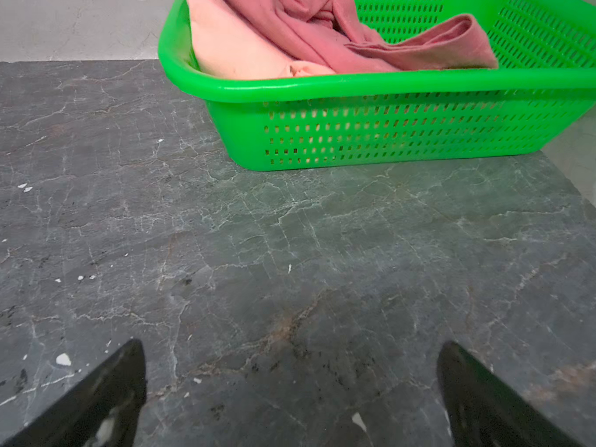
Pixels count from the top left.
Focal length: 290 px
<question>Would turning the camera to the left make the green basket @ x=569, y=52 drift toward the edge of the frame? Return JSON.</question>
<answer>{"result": "yes"}</answer>
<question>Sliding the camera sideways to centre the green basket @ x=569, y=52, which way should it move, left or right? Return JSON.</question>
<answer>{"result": "right"}</answer>
